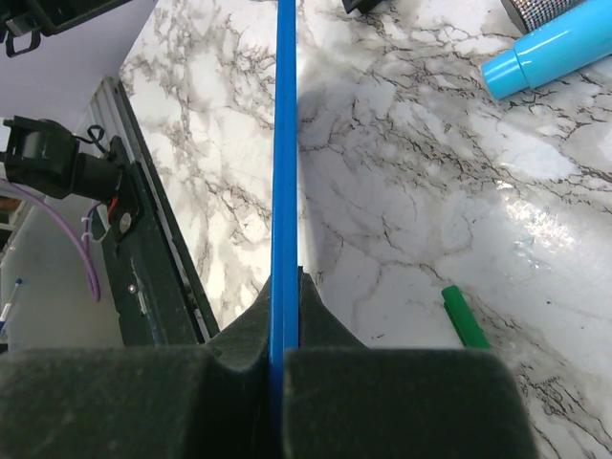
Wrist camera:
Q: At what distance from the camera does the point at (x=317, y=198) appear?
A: 0.329 m
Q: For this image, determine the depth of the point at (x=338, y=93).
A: 0.341 m
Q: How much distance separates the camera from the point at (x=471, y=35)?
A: 0.271 m
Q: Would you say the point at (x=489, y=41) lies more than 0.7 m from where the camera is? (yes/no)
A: No
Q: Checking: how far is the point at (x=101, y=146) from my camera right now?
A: 0.624 m
